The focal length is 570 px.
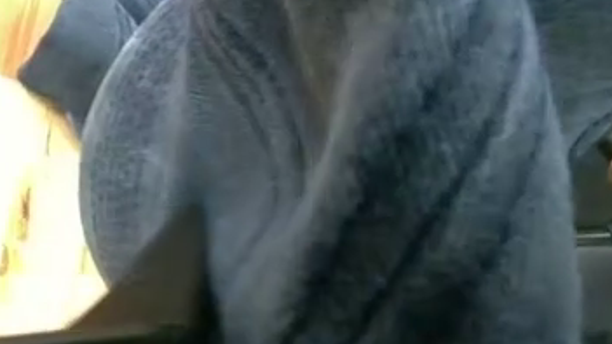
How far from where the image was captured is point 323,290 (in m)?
0.070

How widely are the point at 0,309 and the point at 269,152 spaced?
0.869 ft

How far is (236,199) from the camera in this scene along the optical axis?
0.289 ft

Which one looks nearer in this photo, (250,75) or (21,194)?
(250,75)

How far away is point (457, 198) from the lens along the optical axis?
0.067 metres

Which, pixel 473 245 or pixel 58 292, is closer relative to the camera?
pixel 473 245

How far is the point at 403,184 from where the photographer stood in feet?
0.223

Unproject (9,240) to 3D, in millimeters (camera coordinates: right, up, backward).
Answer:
(-159, -37, -295)

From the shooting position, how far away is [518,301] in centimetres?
6.5

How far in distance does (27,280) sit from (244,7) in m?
0.273

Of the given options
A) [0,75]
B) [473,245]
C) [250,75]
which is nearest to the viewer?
[473,245]

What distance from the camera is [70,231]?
0.328 m

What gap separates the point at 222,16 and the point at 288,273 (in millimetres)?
42

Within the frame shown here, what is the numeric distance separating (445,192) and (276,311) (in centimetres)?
2.5

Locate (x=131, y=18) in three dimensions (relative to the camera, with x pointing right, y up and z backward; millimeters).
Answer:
(-108, 95, -339)

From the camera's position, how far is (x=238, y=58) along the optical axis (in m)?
0.088

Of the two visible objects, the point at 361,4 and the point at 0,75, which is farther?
the point at 0,75

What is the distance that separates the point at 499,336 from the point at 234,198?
42mm

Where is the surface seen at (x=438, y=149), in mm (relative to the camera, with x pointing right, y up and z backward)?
(15, 3, -67)

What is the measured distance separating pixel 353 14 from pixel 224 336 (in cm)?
4.5

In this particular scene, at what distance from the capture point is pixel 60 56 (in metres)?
0.293

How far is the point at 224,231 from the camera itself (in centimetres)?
8.7

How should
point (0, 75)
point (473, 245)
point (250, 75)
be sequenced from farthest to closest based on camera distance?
point (0, 75) > point (250, 75) > point (473, 245)
